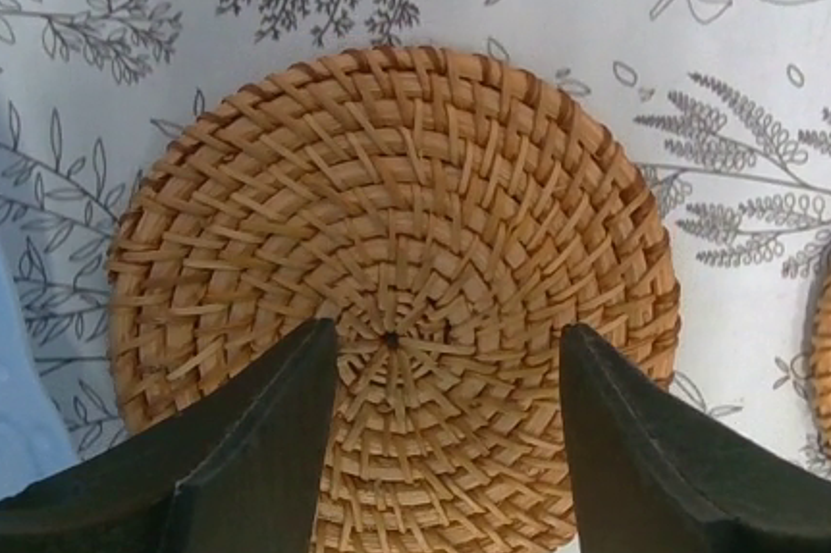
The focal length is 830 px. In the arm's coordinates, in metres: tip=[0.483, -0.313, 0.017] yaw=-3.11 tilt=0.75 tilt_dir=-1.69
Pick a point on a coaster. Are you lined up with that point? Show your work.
Coaster: at (392, 184)
Going straight down, the gripper lands at: (443, 327)
Gap right in the picture ≈ -0.010 m
Gap up in the picture ≈ 0.027 m
Picture right, in the arm's axes = (cos(yaw), sin(yaw)) = (cos(-3.11), sin(-3.11)) = (-1.000, -0.032)
Picture up, in the arm's axes = (-sin(yaw), cos(yaw)) = (0.032, -1.000)
Move = gap right · picture right + gap up · picture up = -0.010 · (-1.000, -0.032) + 0.027 · (0.032, -1.000) = (0.011, -0.027) m
New position = tip + move = (0.483, -0.313) + (0.011, -0.027) = (0.494, -0.340) m
Length of the move = √(0.011² + (-0.027)²) = 0.029 m
Lined up (within 0.02 m)? 0.029 ≥ 0.02, so no
